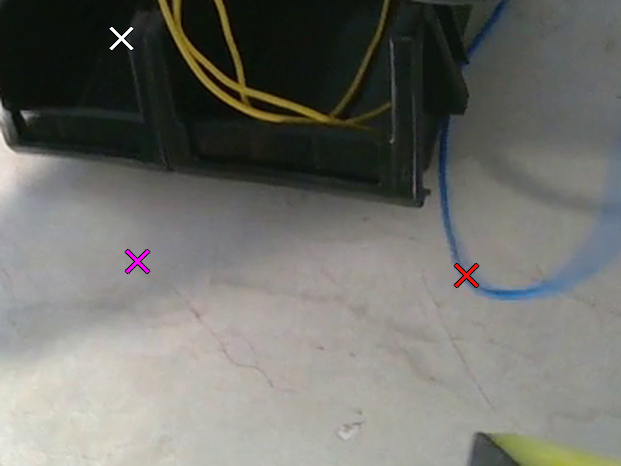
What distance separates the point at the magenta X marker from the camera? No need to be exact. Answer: 34 cm
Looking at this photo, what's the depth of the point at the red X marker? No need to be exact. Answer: 28 cm
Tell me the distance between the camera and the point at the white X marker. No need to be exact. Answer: 41 cm
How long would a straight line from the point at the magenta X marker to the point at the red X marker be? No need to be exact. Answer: 16 cm
